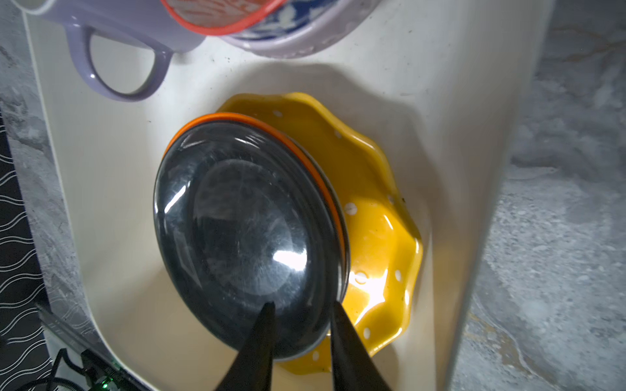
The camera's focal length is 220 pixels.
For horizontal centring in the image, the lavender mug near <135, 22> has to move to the right.
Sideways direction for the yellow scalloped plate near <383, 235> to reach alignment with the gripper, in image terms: left.
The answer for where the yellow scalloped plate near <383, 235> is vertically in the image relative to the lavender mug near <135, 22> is down.
